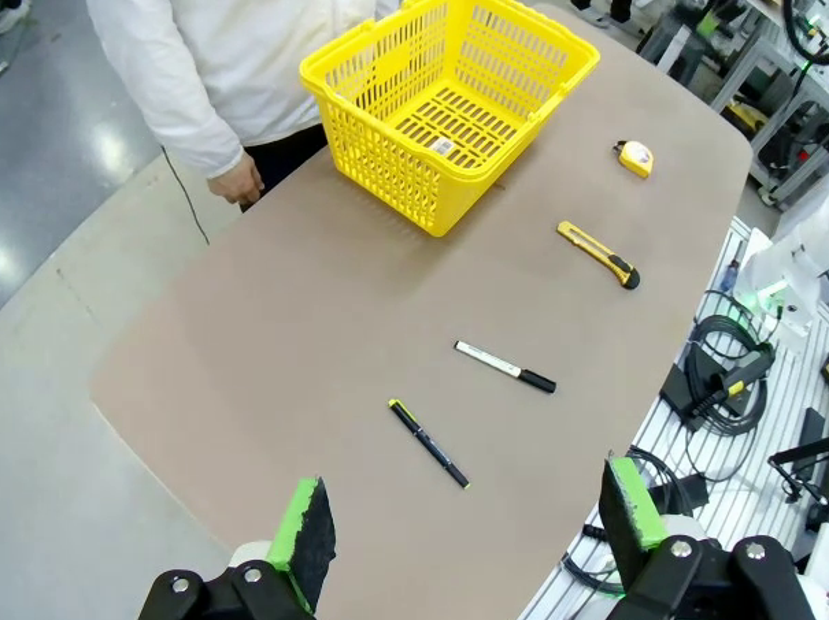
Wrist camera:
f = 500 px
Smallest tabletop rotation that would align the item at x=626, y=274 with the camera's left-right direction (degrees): 41
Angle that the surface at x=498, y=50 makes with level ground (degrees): 83
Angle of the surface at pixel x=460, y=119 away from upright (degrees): 90
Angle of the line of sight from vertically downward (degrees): 24
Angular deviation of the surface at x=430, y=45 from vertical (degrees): 7
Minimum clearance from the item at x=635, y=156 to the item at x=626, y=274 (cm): 18.0
